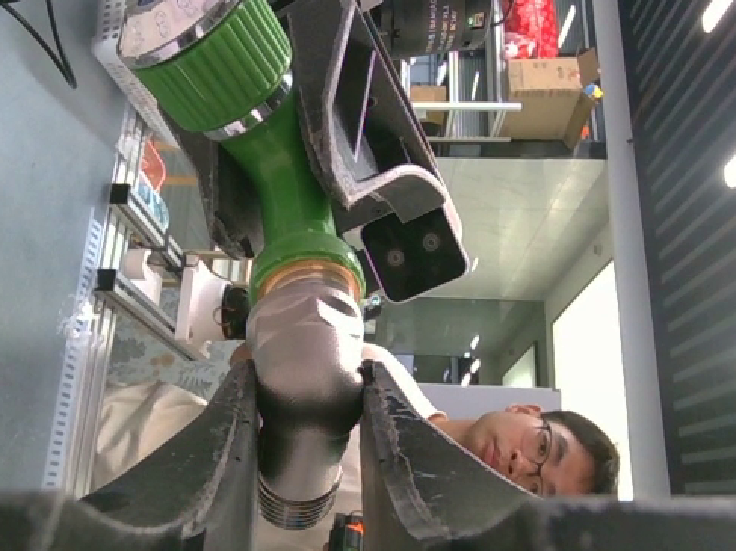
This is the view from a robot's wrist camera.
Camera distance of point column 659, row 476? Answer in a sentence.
From the lens, point column 659, row 476 is about 407.4 cm away.
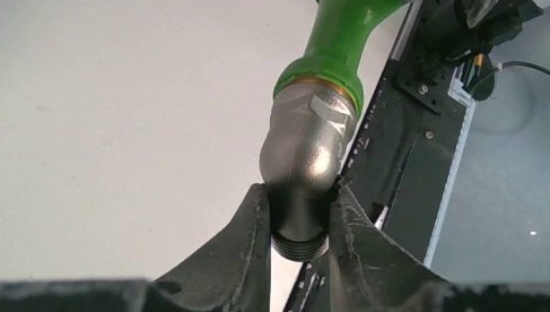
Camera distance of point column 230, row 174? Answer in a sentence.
From the lens, point column 230, row 174 is about 44.4 cm away.
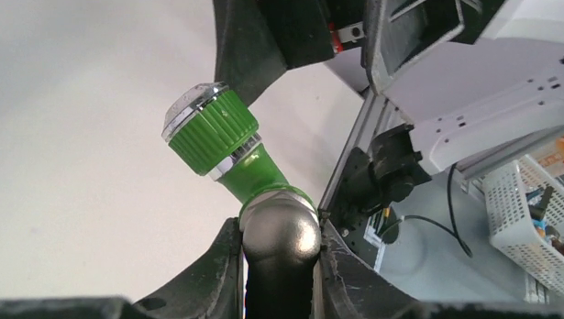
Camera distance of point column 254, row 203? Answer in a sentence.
From the lens, point column 254, row 203 is about 12.4 cm away.
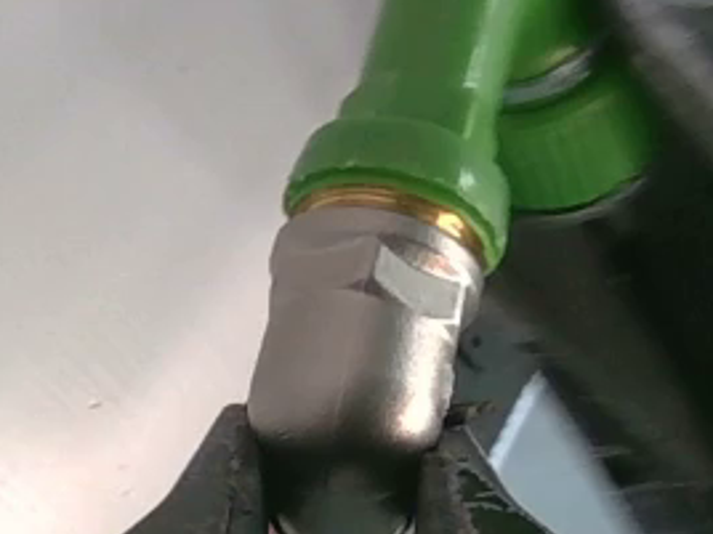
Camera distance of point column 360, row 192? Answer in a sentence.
From the lens, point column 360, row 192 is about 14.3 cm away.
